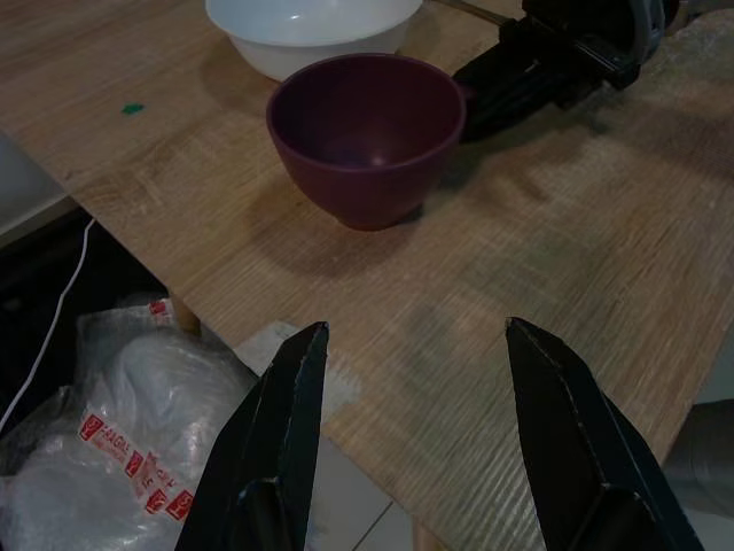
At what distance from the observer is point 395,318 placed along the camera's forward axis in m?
0.229

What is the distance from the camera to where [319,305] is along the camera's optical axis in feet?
0.769

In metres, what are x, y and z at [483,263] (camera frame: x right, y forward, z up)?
(0.059, 0.248, 0.005)

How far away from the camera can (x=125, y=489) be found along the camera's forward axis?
23.88 inches

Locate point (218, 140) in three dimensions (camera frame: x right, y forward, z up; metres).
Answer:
(-0.101, 0.310, 0.088)

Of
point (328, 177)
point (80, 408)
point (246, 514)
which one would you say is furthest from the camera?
point (80, 408)

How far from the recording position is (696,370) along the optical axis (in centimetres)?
21.0

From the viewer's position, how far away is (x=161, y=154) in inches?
11.92

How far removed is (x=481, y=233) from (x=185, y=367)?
56.4cm

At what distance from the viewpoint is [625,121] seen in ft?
0.996

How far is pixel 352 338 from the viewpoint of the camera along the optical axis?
0.224 m

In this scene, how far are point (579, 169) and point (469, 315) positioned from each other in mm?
125

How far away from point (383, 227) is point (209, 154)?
0.424ft

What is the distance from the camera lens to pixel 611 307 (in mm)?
231

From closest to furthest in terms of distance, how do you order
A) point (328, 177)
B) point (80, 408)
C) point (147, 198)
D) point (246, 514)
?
point (246, 514) < point (328, 177) < point (147, 198) < point (80, 408)

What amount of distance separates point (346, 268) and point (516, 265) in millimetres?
89

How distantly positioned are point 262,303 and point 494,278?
0.391 feet

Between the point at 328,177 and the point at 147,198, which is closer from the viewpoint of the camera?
the point at 328,177

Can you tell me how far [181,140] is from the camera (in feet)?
1.017

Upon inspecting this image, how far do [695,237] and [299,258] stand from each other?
0.215m

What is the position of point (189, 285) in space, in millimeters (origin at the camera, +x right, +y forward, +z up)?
(-95, 245, -6)

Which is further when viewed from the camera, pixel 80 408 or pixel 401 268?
pixel 80 408
